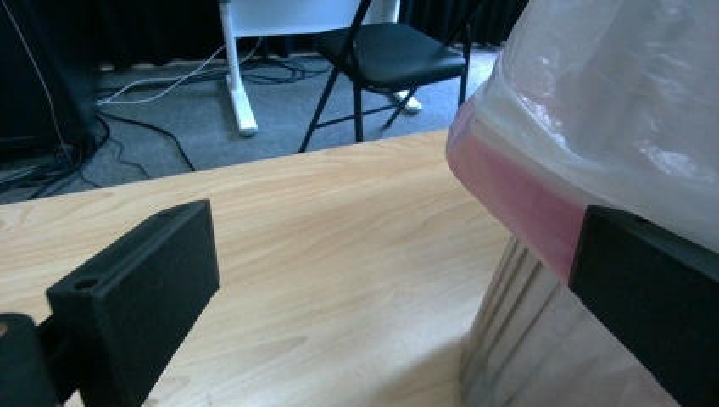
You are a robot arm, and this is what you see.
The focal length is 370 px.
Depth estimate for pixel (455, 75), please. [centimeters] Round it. 108 centimeters, roughly.
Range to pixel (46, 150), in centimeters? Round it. Looks like 120 centimeters.
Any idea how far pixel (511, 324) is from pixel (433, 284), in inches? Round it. That's roughly 4 inches.
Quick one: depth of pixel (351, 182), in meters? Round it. Close to 0.36 meters.
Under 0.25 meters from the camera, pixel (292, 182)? nope
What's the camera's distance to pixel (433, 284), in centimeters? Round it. The camera is 28 centimeters from pixel (433, 284).
